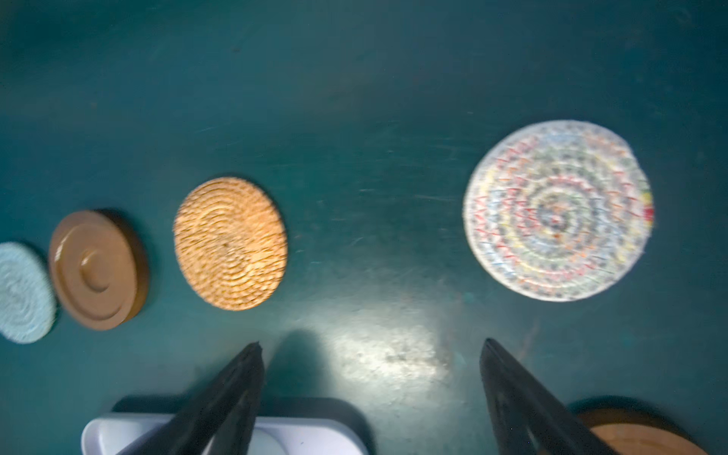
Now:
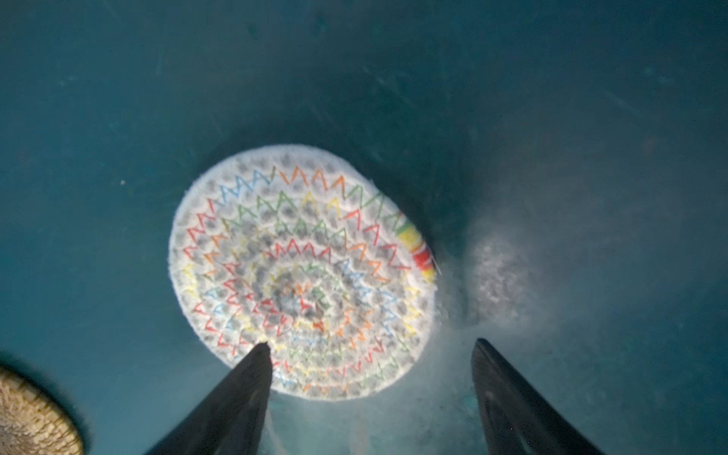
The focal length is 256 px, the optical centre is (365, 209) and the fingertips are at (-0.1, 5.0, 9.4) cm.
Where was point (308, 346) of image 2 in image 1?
[540, 250]
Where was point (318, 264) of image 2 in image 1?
[580, 196]
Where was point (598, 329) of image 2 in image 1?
out of view
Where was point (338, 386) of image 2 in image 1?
[546, 287]
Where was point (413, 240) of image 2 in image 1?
[648, 199]
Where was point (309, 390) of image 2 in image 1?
[522, 284]
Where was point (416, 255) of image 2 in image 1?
[646, 209]
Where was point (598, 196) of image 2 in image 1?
out of view
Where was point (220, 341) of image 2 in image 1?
[479, 227]
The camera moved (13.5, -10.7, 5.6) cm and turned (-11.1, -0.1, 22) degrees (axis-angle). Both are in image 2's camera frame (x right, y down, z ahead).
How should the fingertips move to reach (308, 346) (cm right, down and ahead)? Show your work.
Match in image 1: (540, 250)
Lens distortion: small
Without the rotation = (540, 250) rotated by (11.1, 0.1, -22) degrees = (536, 132)
Parallax in x = 536 - 308 = 228 px
Pixels from centre = 536 - 365 = 171 px
Depth = (focal length × move right - pixels from centre × move ahead) / parallax = (256 × 13.5 - 171 × 5.6) / 228 = (3456 - 957.6) / 228 = 2498.4 / 228 = 11.0 cm
Right of the camera ≈ -2.4 cm
Down from the camera ≈ 5.5 cm
Offset = (right, down, depth) - fingertips = (-2.4, 5.5, 11.0) - (-0.1, 5.0, 9.4) = (-2.3, 0.5, 1.6) cm
Between the fingers? maybe
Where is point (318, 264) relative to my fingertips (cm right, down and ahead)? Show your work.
Match in image 1: (580, 196)
Lens distortion: small
Without the rotation = (580, 196) rotated by (11.1, 0.1, -22) degrees = (562, 60)
Parallax in x = 562 - 318 = 244 px
Pixels from centre = 562 - 365 = 197 px
Depth = (focal length × move right - pixels from centre × move ahead) / parallax = (256 × 13.5 - 197 × 5.6) / 244 = (3456 - 1103.2) / 244 = 2352.8 / 244 = 9.6 cm
Right of the camera ≈ -1.8 cm
Down from the camera ≈ 1.9 cm
Offset = (right, down, depth) - fingertips = (-1.8, 1.9, 9.6) - (-0.1, 5.0, 9.4) = (-1.7, -3.1, 0.2) cm
Between the fingers? no
